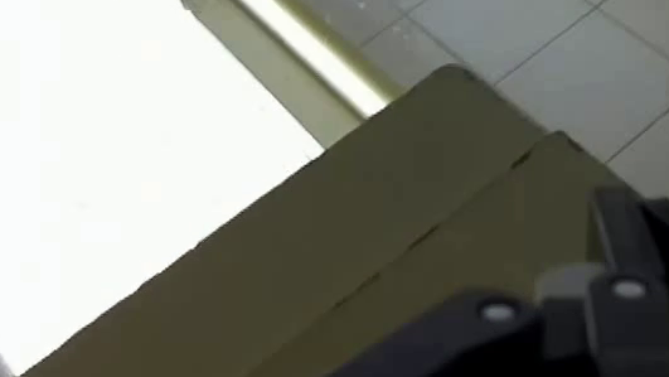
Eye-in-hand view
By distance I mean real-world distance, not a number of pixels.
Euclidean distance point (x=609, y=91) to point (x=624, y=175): 77mm
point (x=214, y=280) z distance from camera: 262mm
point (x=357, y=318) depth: 244mm
